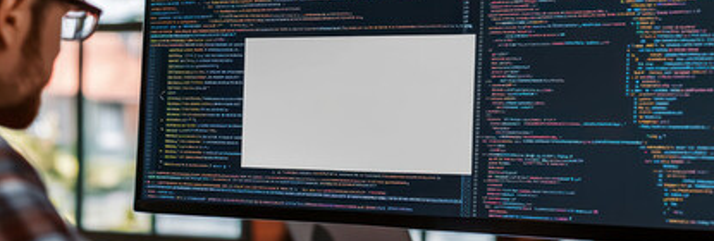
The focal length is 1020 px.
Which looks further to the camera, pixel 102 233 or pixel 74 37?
pixel 102 233

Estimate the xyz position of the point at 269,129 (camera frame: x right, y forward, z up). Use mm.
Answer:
(-118, 1368, -13)

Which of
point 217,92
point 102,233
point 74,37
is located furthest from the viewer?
point 102,233

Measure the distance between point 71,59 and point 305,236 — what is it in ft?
6.06

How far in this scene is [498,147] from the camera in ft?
4.12

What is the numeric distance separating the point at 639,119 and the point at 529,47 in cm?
16

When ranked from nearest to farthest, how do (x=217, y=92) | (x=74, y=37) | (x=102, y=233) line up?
1. (x=74, y=37)
2. (x=217, y=92)
3. (x=102, y=233)

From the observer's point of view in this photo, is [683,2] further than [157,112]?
No

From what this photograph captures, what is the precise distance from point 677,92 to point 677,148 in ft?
0.21

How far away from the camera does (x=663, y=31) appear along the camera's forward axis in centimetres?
119

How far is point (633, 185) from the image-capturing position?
3.93ft

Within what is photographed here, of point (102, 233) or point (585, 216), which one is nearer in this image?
point (585, 216)

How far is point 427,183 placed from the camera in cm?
130

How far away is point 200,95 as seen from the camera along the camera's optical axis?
1.41 m

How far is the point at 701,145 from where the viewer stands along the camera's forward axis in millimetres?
1168

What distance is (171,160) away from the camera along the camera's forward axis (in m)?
1.42

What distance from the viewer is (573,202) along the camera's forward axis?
123cm

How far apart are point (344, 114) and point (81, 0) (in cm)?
40

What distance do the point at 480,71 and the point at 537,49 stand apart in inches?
2.9

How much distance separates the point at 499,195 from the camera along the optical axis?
4.14 feet

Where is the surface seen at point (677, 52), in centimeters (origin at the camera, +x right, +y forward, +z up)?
(36, 118, 8)

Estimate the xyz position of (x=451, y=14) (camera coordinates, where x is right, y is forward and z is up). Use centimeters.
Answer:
(12, 129, 13)

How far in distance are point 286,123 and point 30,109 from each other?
1.31 ft
